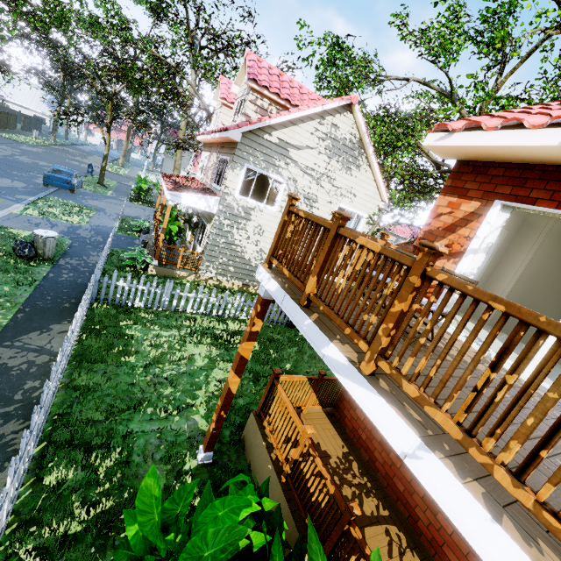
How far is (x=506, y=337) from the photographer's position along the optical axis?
6074 mm

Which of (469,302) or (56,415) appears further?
(469,302)

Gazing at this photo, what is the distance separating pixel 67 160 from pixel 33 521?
39.3m

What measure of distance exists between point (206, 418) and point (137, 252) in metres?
8.13

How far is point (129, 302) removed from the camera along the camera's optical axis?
347 inches

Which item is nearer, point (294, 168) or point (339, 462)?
point (339, 462)

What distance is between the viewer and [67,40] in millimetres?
16656

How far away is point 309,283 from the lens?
10.1 feet

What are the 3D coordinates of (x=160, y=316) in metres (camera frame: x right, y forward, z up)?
(-3.82, 8.95, -1.16)

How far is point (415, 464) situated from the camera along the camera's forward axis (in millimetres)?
1697

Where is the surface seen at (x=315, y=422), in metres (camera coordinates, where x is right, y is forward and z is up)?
(0.73, 5.92, -2.99)

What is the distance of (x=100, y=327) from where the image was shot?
754 cm

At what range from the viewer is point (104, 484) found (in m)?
4.25

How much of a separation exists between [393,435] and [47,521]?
4.46 meters

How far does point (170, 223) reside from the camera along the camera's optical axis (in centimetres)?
1285

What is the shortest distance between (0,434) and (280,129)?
465 inches

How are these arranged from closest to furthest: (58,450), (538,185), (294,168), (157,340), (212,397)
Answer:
1. (538,185)
2. (58,450)
3. (212,397)
4. (157,340)
5. (294,168)

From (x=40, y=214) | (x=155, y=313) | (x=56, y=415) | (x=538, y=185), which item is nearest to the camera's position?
(x=538, y=185)

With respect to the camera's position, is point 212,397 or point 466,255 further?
point 212,397

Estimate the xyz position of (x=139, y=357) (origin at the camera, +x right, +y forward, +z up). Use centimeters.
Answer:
(-350, 698, -191)

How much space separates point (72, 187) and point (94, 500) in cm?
2101

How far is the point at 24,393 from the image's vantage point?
16.9 ft

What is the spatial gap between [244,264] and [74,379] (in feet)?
27.1
